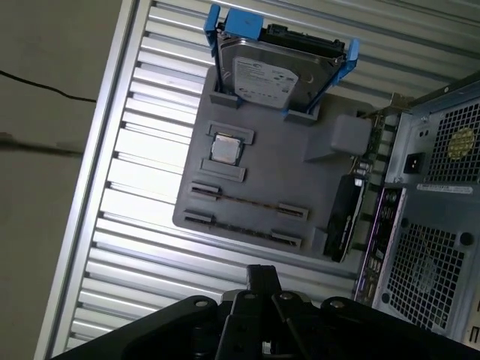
[request] For grasp planning: is the width of the square processor chip less than 0.6 inches? (Y/N)
[reply] N
[request] To bring the grey holder tray at (300, 180) to the square processor chip, should the robot move it toward the left or the right side of the image?
[reply] left
[request] which way does the hard drive move in the image to get to the grey holder tray at (300, 180), up or down?
[reply] down
[request] To drag the square processor chip across to the hard drive, does it go up or down in the image?
[reply] up
